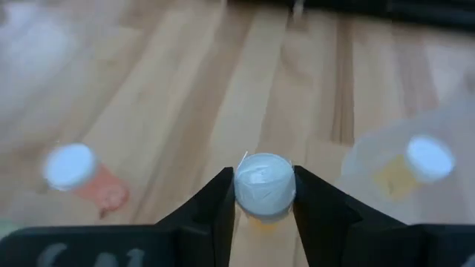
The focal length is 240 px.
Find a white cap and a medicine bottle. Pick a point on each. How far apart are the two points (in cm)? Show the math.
White cap: pixel (243, 190), depth ≈ 10.4 cm
Medicine bottle: pixel (264, 184), depth ≈ 10.2 cm
Difference in the image plane ≈ 1.0 cm
Depth difference = 10.4 - 10.2 = 0.2 cm
Straight-line distance = sqrt(difference in the image plane^2 + depth difference^2) = sqrt(1.0^2 + 0.2^2) = 1.0 cm
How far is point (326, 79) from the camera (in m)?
0.266
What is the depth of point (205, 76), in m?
0.263
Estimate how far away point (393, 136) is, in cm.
22.7
